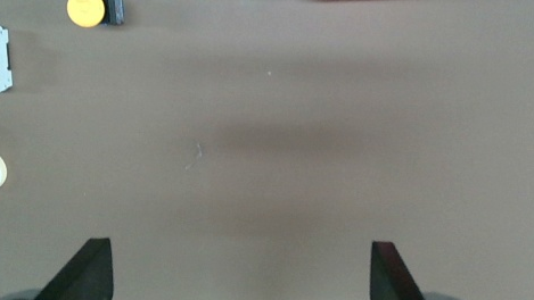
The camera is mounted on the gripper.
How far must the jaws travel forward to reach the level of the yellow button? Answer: about 31.7 centimeters
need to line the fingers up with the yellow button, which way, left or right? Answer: left
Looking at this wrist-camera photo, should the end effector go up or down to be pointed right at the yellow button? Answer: up
